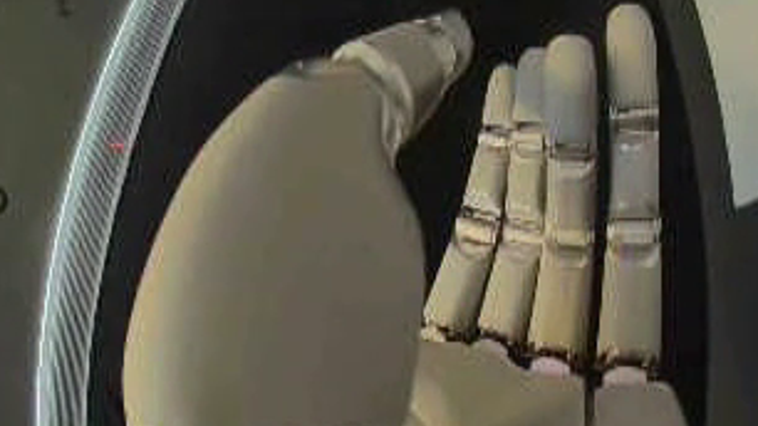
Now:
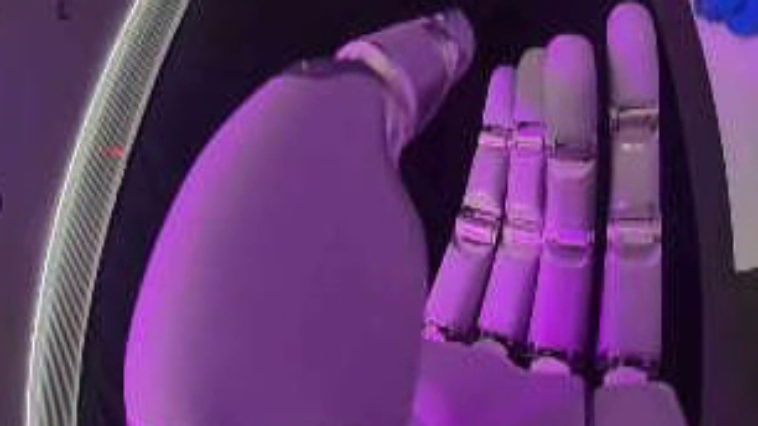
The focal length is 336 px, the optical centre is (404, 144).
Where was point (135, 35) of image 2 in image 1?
[135, 32]
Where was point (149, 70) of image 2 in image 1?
[150, 65]
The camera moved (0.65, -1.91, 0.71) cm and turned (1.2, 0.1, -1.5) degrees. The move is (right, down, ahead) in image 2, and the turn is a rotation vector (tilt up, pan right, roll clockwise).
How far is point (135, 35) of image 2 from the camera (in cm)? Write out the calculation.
In image 1: (135, 32)
Lens distortion: too large to triangulate
Depth by eye ≈ 113.6 cm
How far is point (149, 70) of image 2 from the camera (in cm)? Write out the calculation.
In image 1: (150, 65)
Lens distortion: too large to triangulate
Depth by eye ≈ 119.3 cm
